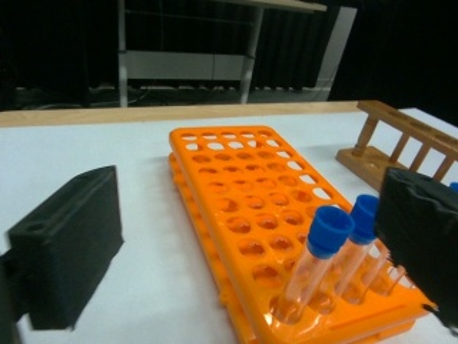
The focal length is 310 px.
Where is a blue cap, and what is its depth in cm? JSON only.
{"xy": [331, 227], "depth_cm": 13.3}
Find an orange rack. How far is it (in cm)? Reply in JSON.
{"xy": [254, 189], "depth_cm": 26.1}
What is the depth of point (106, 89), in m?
2.16
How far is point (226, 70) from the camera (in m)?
1.92
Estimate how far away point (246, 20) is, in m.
2.20
